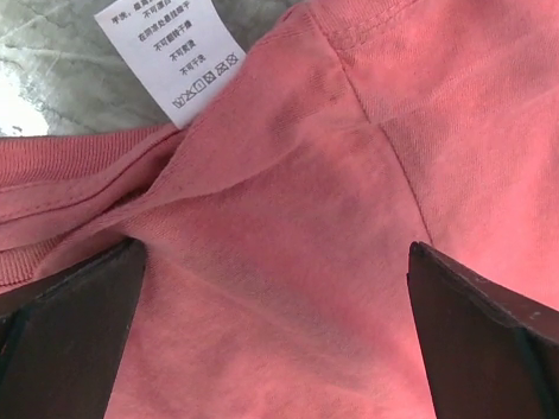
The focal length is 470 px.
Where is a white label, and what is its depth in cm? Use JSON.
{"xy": [165, 26], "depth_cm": 12.9}
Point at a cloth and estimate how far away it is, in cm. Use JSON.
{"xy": [420, 102], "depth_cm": 15.0}
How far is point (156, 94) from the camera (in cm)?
13.6
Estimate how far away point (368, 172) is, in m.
0.16
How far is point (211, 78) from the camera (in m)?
0.14
